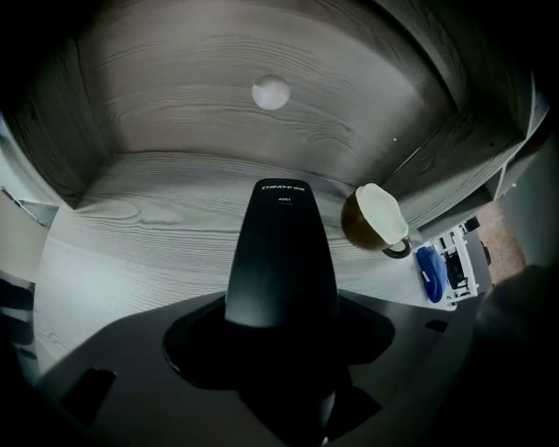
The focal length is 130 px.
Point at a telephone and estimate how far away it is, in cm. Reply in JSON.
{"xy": [281, 254], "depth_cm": 10.1}
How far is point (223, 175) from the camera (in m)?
0.18
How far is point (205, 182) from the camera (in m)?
0.17
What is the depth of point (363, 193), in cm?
16.3
